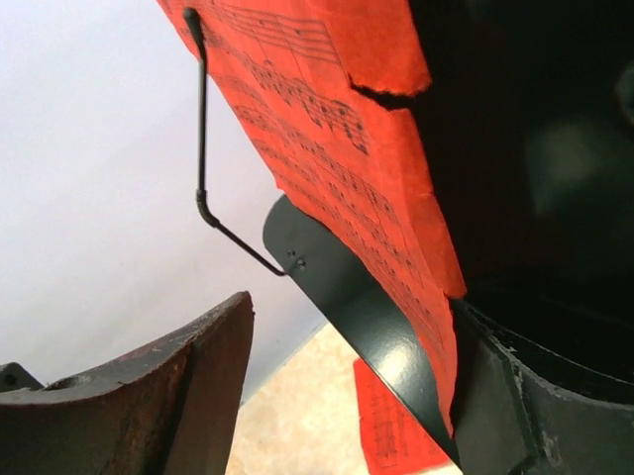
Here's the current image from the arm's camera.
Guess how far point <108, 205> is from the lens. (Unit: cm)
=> About 63.0 centimeters from the camera.
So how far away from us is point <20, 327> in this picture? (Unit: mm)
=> Close to 636 millimeters.
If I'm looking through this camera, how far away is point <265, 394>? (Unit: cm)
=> Maybe 78.2 centimeters.
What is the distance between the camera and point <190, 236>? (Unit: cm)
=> Somewhere near 70.2 centimeters.
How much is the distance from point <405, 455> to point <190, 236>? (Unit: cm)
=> Roughly 45.9 centimeters.
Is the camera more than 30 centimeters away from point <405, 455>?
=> yes
